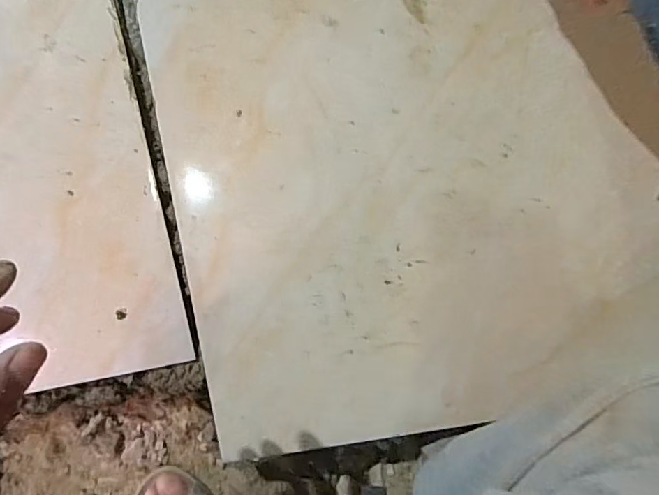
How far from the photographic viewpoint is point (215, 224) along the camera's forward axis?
1.559 feet

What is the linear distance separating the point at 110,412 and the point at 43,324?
0.140m

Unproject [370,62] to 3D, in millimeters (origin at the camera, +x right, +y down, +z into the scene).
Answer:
(37, -181, 475)

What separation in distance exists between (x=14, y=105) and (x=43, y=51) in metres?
0.063

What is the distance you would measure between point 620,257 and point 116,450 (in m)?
0.584

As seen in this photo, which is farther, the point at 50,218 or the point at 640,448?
the point at 50,218

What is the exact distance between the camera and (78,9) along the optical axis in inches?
18.09

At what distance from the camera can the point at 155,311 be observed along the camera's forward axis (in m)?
0.486

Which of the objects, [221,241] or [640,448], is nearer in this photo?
[640,448]

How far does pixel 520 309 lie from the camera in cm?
49.9

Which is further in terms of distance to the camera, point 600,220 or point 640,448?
point 600,220

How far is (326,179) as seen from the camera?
48.0 centimetres

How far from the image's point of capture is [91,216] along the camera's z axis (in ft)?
1.545

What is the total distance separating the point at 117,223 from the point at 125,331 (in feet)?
0.366

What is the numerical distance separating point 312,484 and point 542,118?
46.3 centimetres

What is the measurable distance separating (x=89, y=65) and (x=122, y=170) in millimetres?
110

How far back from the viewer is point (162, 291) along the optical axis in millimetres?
483

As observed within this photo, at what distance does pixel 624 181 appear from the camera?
49.9 centimetres

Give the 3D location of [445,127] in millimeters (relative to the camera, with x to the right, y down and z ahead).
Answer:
(110, -118, 484)

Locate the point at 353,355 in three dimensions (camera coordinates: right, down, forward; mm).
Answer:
(21, 108, 496)

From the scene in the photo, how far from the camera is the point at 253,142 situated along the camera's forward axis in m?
0.473
